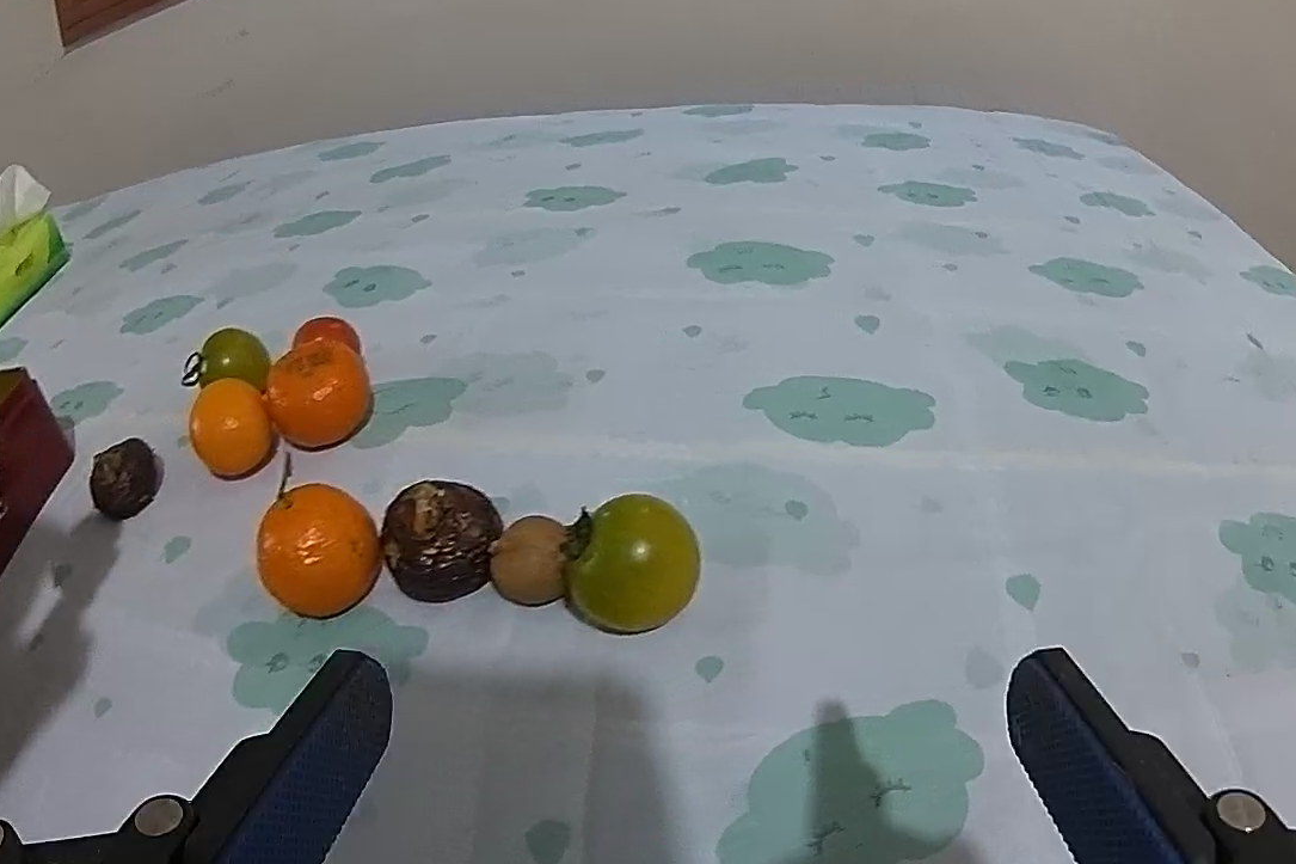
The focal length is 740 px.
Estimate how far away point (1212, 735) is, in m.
0.158
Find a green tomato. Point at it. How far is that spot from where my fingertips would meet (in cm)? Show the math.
Where the fingertips would meet: pixel (706, 646), depth ≈ 12.9 cm
Green tomato: pixel (628, 550), depth ≈ 18.3 cm
Ahead = object depth − fingertip depth = 18.3 − 12.9 = 5.4 cm
Right of the fingertips ≈ -1.9 cm
Down from the fingertips ≈ -1.0 cm
Distance = √(ahead² + right² + down²) = √(5.4² + (-1.9)² + (-1.0)²) = 5.8 cm
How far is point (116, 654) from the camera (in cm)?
18.3
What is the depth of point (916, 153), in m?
0.519
